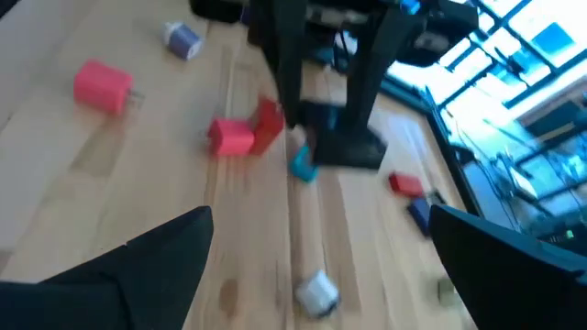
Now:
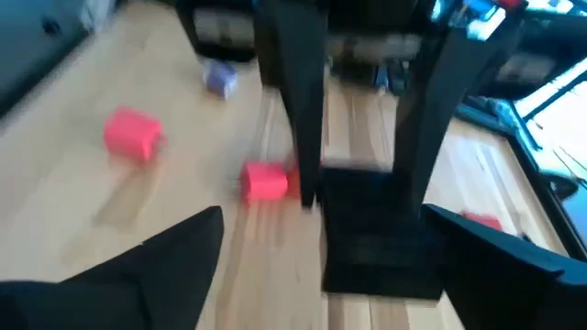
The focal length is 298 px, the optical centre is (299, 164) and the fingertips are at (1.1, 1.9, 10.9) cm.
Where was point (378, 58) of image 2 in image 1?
[338, 23]
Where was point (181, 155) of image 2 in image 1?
[150, 111]
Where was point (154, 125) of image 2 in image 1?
[125, 79]
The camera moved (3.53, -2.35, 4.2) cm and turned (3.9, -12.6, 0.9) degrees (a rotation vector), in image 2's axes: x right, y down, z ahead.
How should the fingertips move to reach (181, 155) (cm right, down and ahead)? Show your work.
Same point in image 1: (150, 111)
Lens distortion: small
With the camera's turn undone = (150, 111) rotated by (-3.9, 12.6, -0.9) degrees = (225, 137)
Shift in x = 225 − 181 = 44 px
Pixels from centre = 225 − 299 = -74 px
Depth = (focal length × move right − pixels from centre × move ahead) ÷ shift = (298 × 3.53 − (-74) × 4.2) ÷ 44 = (1051.94 − (-310.8)) ÷ 44 = 1362.74 ÷ 44 = 31.0 cm
Right of the camera ≈ -12.4 cm
Down from the camera ≈ -1.0 cm
From the fingertips = (right, down, depth) − fingertips = (-12.4, -1.0, 31.0) − (1.1, 1.9, 10.9) = (-13.5, -2.9, 20.1) cm
Between the fingers? no
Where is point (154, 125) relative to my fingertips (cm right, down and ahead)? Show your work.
Same point in image 1: (125, 79)
Lens distortion: small
With the camera's turn undone = (125, 79) rotated by (-3.9, 12.6, -0.9) degrees = (205, 109)
Shift in x = 205 − 154 = 51 px
Pixels from centre = 205 − 299 = -94 px
Depth = (focal length × move right − pixels from centre × move ahead) ÷ shift = (298 × 3.53 − (-94) × 4.2) ÷ 51 = (1051.94 − (-394.8)) ÷ 51 = 1446.74 ÷ 51 = 28.4 cm
Right of the camera ≈ -14.0 cm
Down from the camera ≈ -3.8 cm
From the fingertips = (right, down, depth) − fingertips = (-14.0, -3.8, 28.4) − (1.1, 1.9, 10.9) = (-15.1, -5.7, 17.5) cm
Between the fingers? no
